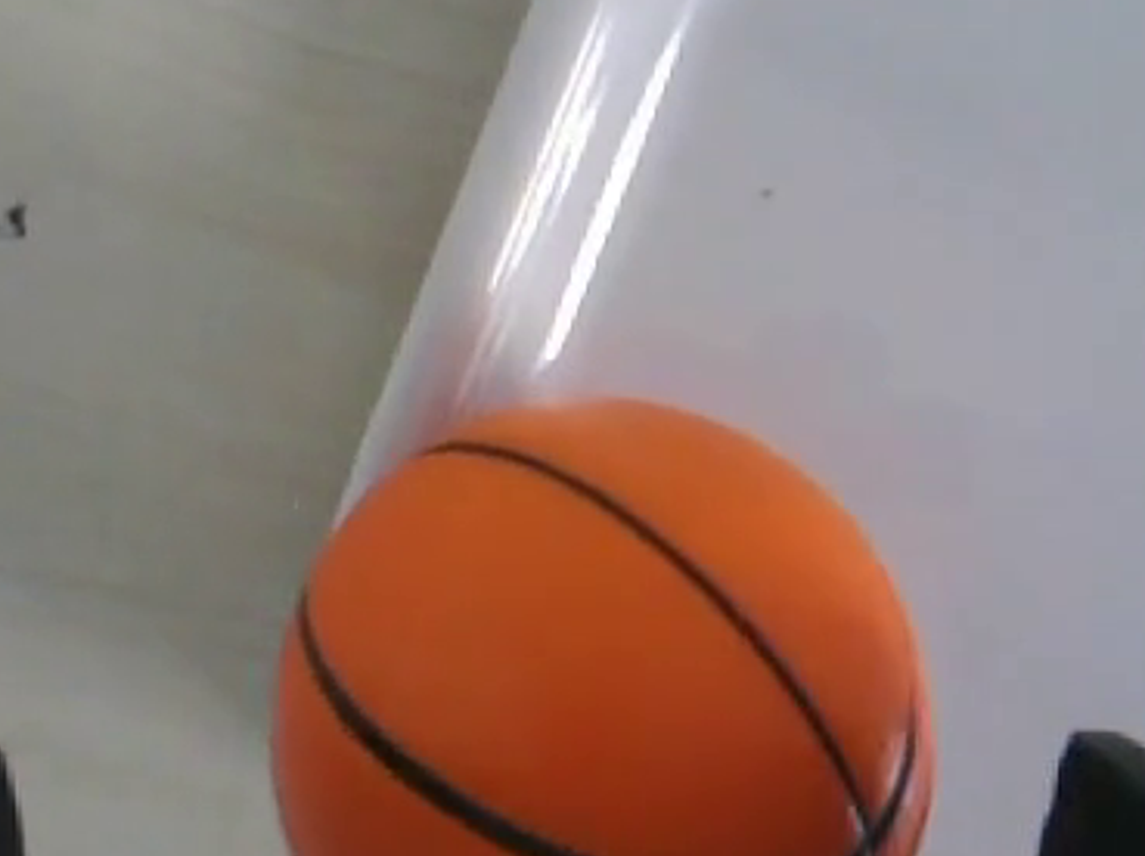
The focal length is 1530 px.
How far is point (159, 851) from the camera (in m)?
0.18
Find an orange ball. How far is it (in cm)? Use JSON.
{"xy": [603, 755], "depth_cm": 11.5}
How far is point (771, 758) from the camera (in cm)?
11.7
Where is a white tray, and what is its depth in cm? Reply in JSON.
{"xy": [1037, 144], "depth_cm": 16.0}
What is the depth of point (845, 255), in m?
0.16
